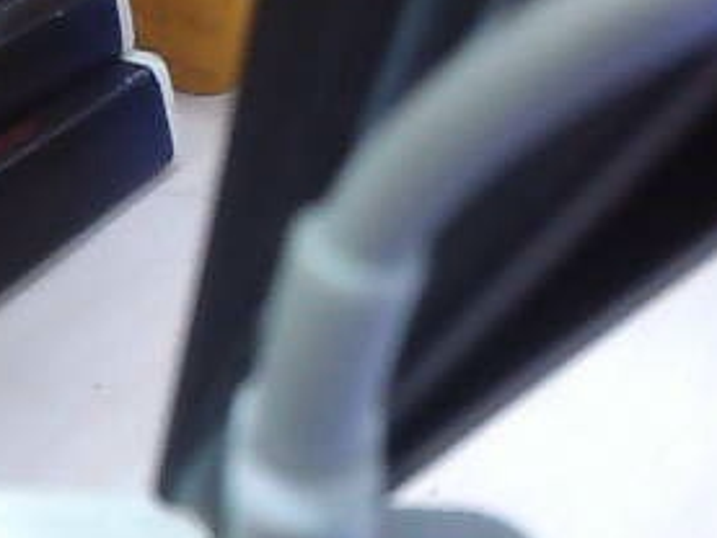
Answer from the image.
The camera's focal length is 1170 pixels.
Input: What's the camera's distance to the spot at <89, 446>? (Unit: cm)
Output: 22.3 cm
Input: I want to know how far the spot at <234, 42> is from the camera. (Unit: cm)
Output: 35.8 cm
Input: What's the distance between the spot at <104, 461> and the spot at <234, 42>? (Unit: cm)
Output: 17.3 cm
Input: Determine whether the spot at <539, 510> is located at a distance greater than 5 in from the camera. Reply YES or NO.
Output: YES
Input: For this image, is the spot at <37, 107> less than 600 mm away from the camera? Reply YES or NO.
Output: YES
